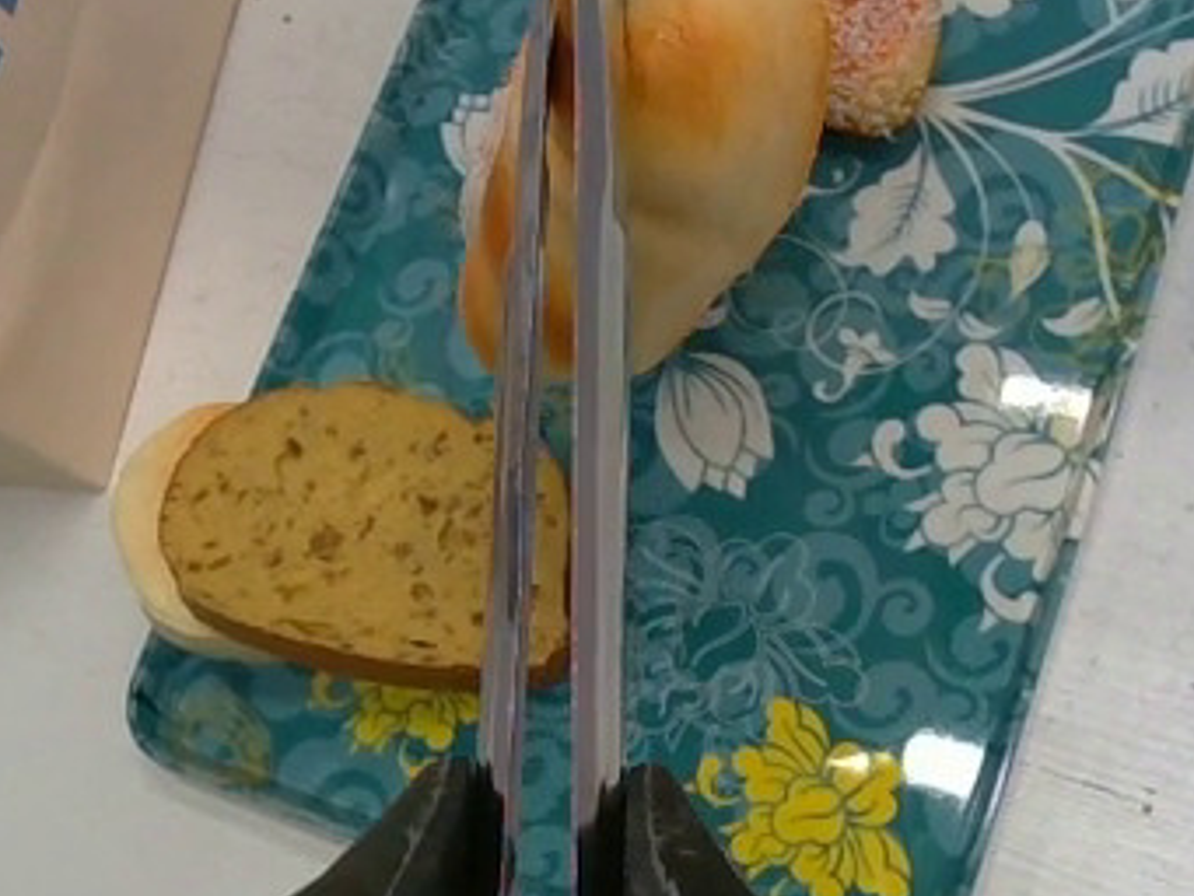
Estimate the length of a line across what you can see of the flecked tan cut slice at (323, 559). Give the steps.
Physical size ≈ 7.9 cm
Edges: (315, 666), (337, 387)
Apparent size = √((337 − 315)² + (666 − 387)²) = 280 px
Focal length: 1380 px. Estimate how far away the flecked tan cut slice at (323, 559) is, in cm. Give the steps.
Distance = focal length × physical size / apparent size = 1380 × 7.9 / 280 = 38.9 cm
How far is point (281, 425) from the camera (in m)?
0.379
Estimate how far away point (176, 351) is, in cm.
49.2
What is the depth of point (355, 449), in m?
0.384
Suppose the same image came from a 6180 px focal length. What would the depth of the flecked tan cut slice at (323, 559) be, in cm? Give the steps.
Distance = focal length × physical size / apparent size = 6180 × 7.9 / 280 = 174.4 cm
